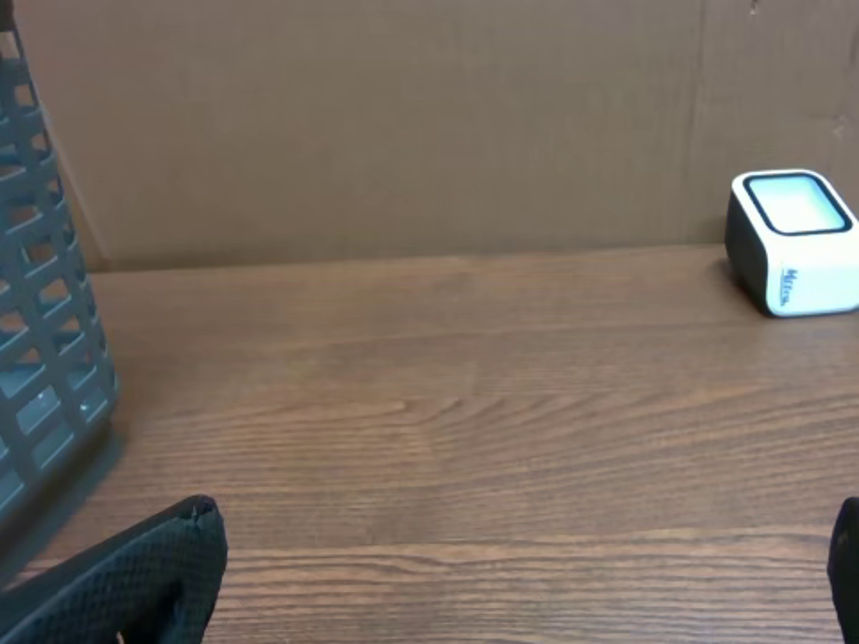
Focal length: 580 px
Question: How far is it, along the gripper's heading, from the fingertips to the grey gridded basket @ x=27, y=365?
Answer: ~17cm.

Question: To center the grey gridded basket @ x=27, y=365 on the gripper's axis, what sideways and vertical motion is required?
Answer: Left: 24cm, down: 7cm.

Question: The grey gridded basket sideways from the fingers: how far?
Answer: Left: 24cm.

